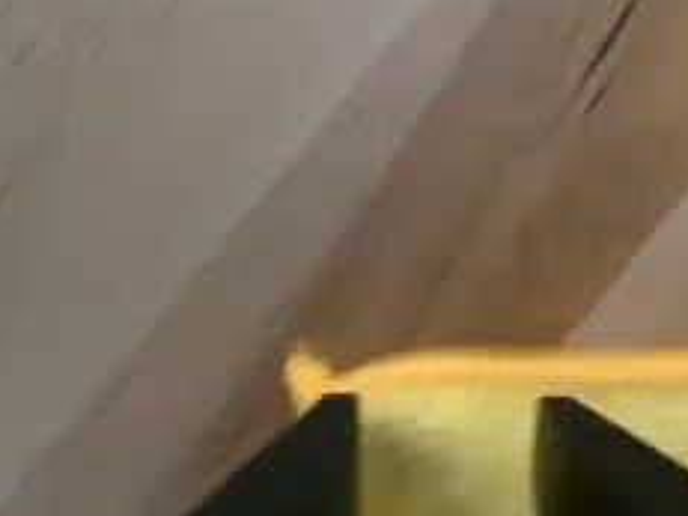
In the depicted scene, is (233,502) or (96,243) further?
(96,243)

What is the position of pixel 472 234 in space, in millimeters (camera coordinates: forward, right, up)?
(128, 17, 3)

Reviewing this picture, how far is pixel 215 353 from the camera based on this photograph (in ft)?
0.403

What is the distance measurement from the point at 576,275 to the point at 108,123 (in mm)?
65

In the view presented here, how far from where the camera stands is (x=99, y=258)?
118mm

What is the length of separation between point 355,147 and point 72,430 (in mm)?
50

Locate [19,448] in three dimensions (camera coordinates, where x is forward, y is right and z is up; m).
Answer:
(0.119, -0.040, -0.023)

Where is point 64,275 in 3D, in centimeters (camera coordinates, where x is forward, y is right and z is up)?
(11.8, -3.4, -0.2)

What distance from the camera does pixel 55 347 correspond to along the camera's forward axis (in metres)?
0.119

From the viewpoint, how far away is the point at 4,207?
11.5 centimetres

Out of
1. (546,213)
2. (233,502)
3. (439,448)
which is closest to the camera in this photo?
(233,502)

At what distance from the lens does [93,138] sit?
11.6 cm

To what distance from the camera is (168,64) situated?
117 millimetres

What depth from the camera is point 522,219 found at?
5.09 inches

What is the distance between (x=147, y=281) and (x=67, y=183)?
1.5 centimetres

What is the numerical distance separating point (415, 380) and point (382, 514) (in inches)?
0.64

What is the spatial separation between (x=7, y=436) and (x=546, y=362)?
0.221 ft

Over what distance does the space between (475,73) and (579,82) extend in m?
0.015

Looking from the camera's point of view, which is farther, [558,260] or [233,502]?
[558,260]

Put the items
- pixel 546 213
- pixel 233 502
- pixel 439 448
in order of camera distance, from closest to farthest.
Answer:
pixel 233 502, pixel 439 448, pixel 546 213

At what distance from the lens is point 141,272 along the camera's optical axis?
12.0cm

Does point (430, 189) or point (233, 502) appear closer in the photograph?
point (233, 502)

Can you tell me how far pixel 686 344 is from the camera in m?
0.137
